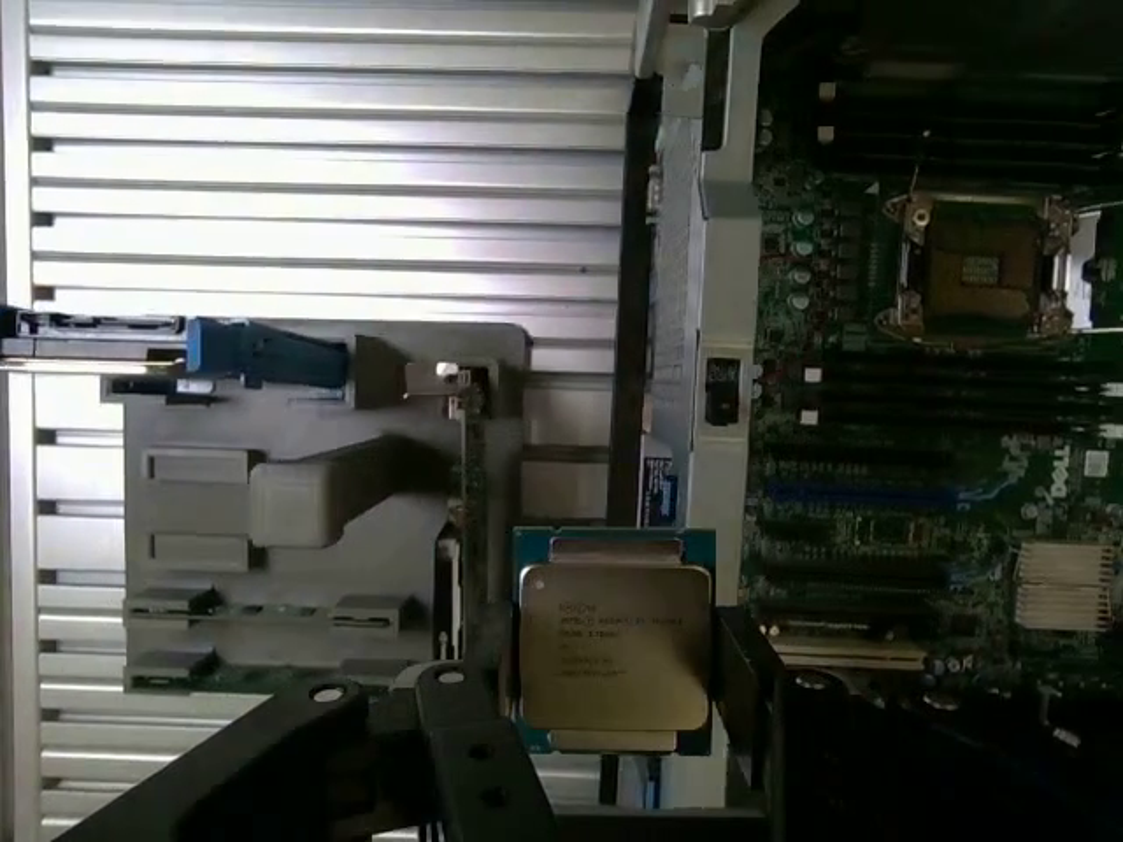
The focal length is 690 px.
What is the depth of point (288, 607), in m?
0.37
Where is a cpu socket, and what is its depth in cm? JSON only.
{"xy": [985, 258], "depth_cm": 34.4}
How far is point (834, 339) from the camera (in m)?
0.35
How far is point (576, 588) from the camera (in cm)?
14.1
